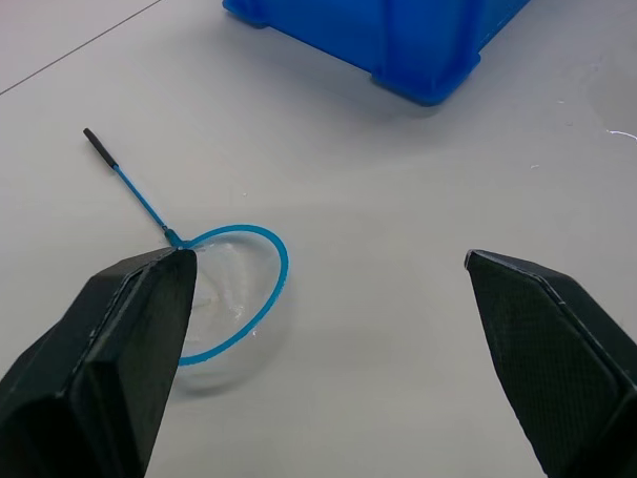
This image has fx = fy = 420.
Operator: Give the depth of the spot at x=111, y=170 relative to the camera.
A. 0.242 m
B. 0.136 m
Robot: A
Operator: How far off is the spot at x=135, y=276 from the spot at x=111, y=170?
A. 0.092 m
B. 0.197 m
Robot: B
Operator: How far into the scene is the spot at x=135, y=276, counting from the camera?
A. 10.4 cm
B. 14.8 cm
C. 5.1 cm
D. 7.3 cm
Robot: D
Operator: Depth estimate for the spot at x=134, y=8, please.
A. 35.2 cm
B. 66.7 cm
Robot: A
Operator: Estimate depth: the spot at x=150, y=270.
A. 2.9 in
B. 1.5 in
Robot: A
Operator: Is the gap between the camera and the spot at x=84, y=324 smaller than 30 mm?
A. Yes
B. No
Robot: B
